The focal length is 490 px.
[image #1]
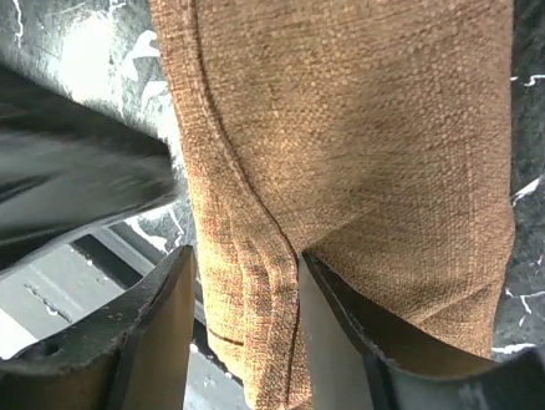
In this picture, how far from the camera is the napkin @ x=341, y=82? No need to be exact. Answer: 11 cm.
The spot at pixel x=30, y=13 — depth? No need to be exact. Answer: 16 cm.
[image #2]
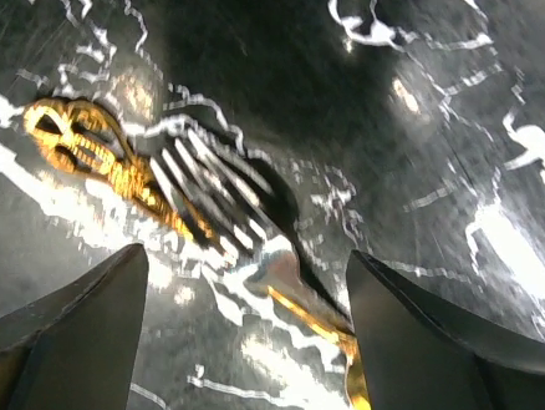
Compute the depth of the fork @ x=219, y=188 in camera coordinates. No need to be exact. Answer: 15 cm.
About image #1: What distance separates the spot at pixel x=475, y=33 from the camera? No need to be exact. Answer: 10 cm.
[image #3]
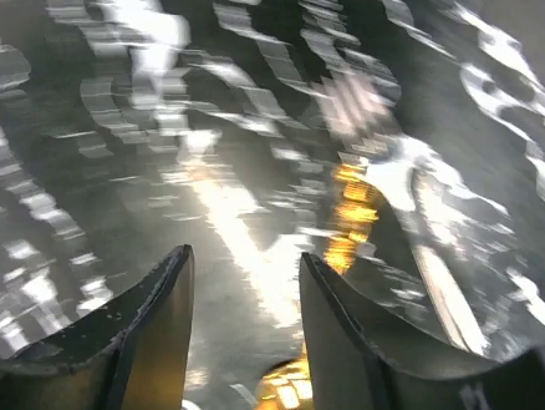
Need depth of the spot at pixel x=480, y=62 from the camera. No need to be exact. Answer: 23 cm.
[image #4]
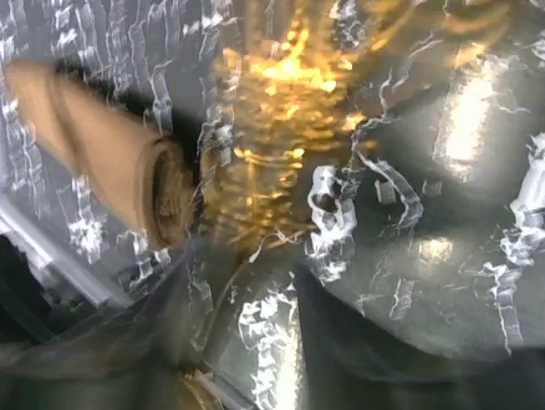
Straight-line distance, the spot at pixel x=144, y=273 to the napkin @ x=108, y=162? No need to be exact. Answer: 12 cm.
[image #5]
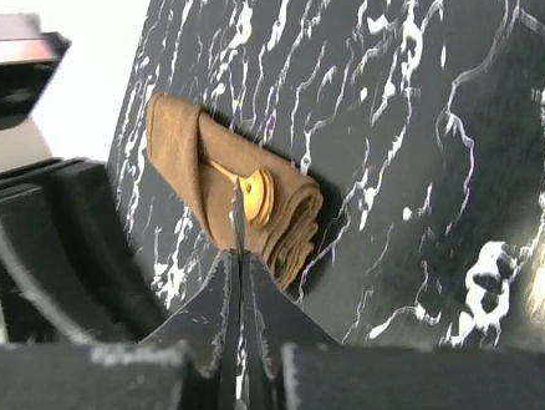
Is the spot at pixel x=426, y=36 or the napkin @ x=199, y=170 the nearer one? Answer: The spot at pixel x=426, y=36.
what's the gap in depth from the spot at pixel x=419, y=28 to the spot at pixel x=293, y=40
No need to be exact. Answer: 9 cm.
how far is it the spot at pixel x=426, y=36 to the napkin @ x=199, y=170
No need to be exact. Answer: 22 cm.
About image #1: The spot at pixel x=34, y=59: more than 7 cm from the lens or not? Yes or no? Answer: Yes.
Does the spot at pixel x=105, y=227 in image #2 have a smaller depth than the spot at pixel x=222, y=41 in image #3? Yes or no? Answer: Yes.
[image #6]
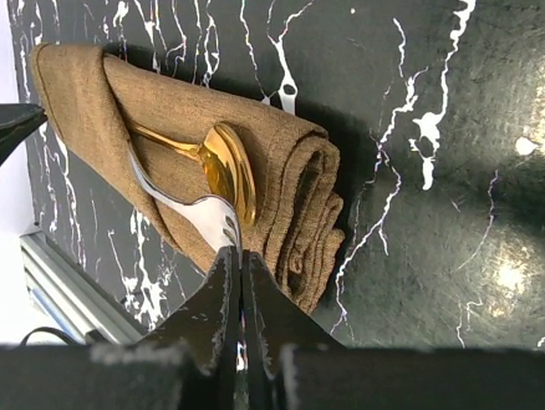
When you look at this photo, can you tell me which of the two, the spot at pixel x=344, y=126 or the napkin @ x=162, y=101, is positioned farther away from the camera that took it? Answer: The napkin @ x=162, y=101.
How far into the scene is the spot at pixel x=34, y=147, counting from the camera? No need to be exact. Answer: 48 cm.
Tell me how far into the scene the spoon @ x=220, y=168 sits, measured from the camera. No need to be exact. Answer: 20 cm.
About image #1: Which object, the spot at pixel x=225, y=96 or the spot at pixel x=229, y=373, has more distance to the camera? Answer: The spot at pixel x=229, y=373.
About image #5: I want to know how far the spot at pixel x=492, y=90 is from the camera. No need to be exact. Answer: 27 cm.
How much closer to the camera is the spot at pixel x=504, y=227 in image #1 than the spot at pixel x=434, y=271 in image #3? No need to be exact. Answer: 14 cm.
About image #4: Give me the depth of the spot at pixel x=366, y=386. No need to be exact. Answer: 6 cm.
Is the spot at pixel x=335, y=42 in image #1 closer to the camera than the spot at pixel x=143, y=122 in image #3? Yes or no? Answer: Yes.
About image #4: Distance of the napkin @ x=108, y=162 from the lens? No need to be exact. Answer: 37 cm.
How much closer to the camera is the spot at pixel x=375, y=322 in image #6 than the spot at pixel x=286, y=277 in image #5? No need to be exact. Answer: 15 cm.
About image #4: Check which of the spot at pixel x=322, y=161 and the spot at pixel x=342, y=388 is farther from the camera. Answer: The spot at pixel x=322, y=161.
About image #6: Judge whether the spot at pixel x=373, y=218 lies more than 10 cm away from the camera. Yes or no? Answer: Yes.
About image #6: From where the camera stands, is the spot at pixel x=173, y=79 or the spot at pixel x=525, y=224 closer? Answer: The spot at pixel x=525, y=224.
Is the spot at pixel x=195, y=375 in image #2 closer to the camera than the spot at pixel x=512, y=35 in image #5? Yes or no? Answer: Yes.
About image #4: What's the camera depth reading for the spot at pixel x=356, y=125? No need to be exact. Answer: 25 cm.
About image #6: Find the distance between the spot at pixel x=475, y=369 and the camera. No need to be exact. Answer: 3 cm.
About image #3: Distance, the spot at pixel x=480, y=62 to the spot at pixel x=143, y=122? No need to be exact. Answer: 17 cm.
